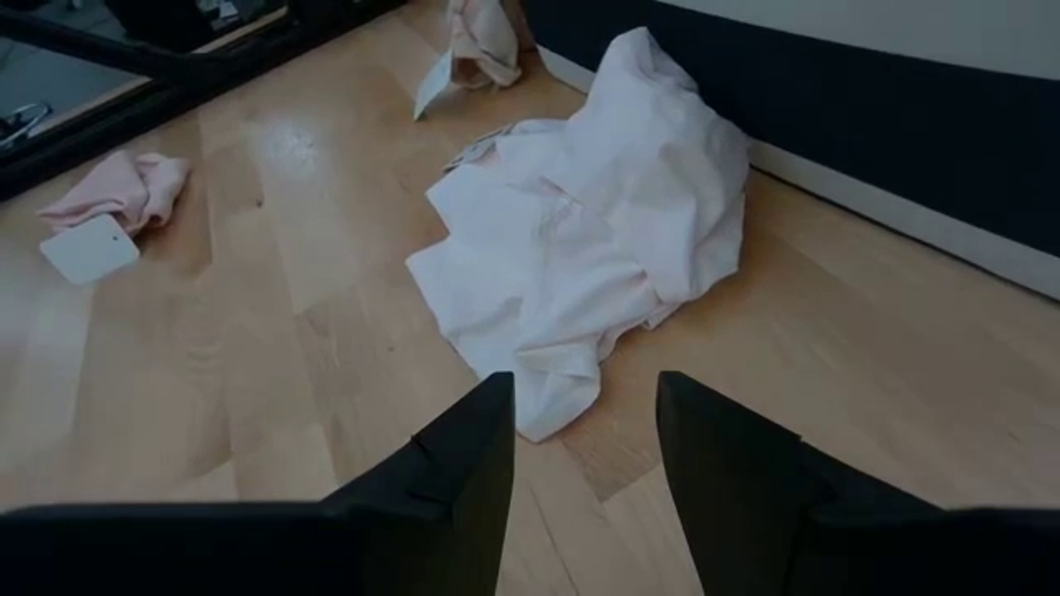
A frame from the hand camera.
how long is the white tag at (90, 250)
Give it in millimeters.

52 millimeters.

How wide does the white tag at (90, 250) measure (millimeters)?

36 millimeters.

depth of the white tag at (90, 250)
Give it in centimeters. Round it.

36 centimeters.

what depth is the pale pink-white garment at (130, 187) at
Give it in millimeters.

400 millimeters.

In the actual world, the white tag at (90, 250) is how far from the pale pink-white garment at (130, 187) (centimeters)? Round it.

6 centimeters.

